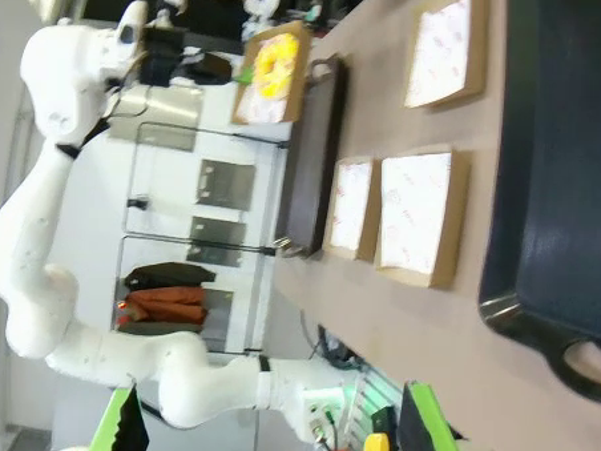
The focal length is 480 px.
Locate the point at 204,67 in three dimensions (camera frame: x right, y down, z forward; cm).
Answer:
(-13.6, -23.1, 66.5)

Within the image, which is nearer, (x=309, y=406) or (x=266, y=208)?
(x=309, y=406)

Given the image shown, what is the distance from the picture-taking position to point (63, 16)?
13.510 ft

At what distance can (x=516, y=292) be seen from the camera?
0.37 m

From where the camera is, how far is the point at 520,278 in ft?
1.22

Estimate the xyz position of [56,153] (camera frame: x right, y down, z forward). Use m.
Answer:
(-0.368, -0.115, 0.665)

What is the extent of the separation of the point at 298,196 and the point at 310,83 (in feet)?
0.86

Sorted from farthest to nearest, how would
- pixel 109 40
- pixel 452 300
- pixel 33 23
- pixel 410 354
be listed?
pixel 33 23
pixel 109 40
pixel 410 354
pixel 452 300

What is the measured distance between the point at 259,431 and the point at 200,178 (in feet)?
7.77

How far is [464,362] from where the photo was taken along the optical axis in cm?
43.2

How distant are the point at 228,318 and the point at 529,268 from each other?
410.8 centimetres

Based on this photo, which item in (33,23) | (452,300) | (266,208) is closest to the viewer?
(452,300)

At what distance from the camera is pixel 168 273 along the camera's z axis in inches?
155.22

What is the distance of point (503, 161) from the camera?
0.39 meters

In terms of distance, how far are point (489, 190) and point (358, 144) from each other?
0.36 metres

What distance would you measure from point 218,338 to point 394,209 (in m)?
3.93

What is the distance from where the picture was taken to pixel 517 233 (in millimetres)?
380

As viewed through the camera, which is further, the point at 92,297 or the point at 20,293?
the point at 92,297

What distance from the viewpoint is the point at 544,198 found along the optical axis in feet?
1.18

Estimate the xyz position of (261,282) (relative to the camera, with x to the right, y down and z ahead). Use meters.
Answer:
(-0.358, 0.524, 4.406)

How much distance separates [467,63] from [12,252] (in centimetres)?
68.5

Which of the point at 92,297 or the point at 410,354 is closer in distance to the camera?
the point at 410,354

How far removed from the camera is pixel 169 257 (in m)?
4.20
